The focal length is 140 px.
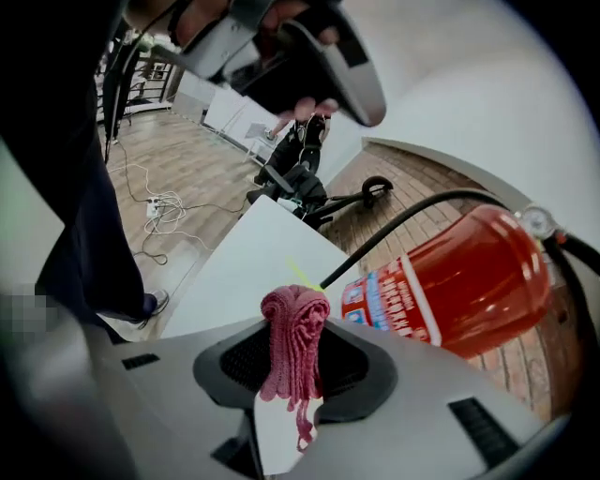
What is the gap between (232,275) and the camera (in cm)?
31.6

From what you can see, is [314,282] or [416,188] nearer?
[314,282]

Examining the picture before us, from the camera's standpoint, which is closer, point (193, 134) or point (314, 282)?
point (314, 282)

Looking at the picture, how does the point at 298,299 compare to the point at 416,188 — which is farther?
the point at 416,188

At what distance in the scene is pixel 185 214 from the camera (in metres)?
1.072

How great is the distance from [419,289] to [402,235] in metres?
0.656

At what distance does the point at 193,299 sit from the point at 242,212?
139.1 centimetres

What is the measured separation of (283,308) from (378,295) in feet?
0.286

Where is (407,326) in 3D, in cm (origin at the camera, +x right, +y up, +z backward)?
(8.5, -6.0, -8.2)

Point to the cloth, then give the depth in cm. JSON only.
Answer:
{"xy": [295, 337], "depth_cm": 8.0}

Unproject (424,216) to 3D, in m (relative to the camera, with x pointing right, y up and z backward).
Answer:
(0.603, 0.148, -0.521)

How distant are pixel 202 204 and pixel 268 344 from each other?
60.93 inches

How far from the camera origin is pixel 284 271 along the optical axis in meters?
0.415

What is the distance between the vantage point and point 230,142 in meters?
2.231

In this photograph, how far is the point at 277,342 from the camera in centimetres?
8.2

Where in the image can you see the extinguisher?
(449, 287)

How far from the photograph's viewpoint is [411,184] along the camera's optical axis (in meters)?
0.679

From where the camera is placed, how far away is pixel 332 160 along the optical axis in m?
2.086

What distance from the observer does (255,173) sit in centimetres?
209.3
